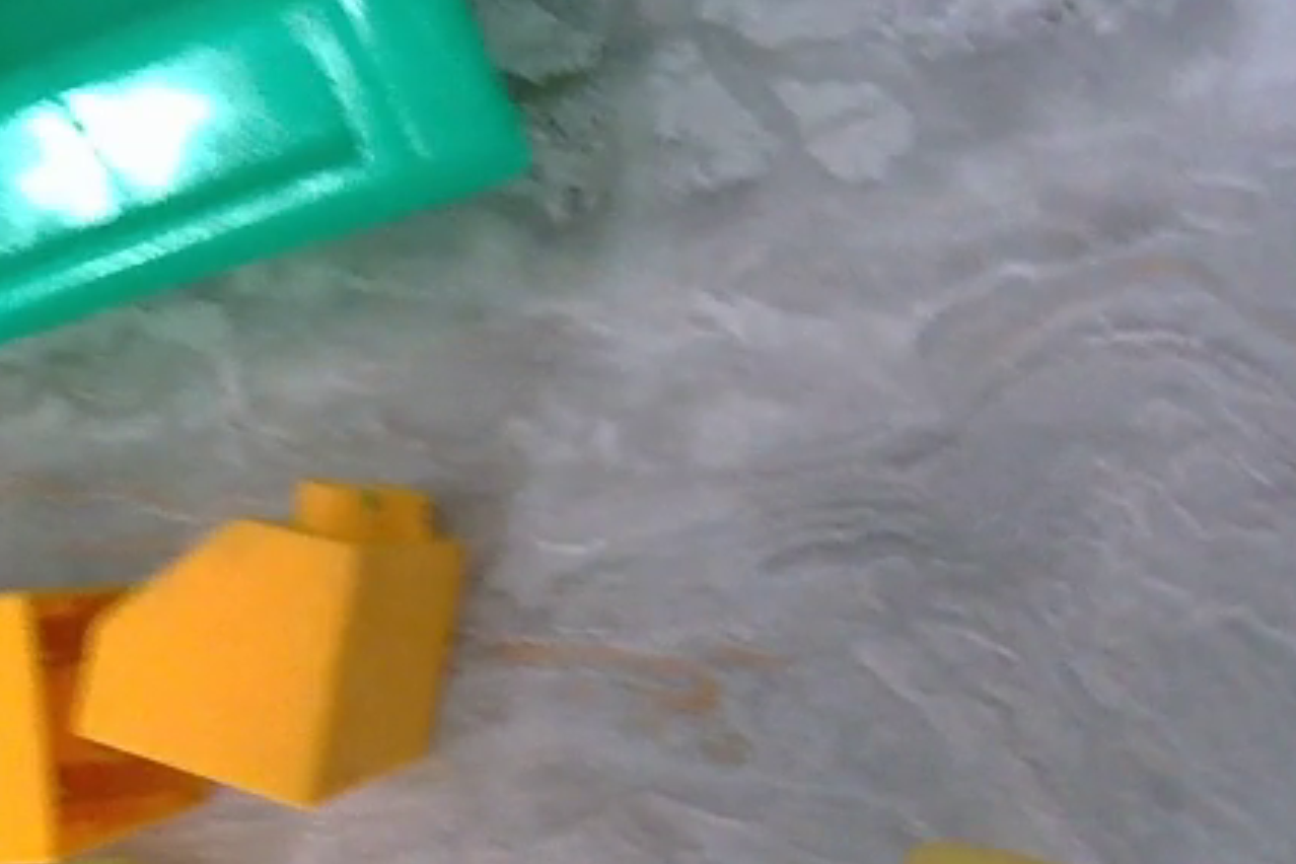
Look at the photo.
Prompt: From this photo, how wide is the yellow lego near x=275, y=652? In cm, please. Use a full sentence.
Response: Measured across, the yellow lego near x=275, y=652 comes to 4.1 centimetres.

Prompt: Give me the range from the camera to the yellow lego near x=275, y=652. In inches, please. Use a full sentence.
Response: From the viewpoint of this photo, the yellow lego near x=275, y=652 is 5.0 inches away.

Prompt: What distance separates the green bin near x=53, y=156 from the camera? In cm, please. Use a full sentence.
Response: The camera is separated from the green bin near x=53, y=156 by 12.8 centimetres.

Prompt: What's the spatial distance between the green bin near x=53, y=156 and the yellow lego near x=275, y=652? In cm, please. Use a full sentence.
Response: The estimated distance from the yellow lego near x=275, y=652 to the green bin near x=53, y=156 is 5.9 centimetres.

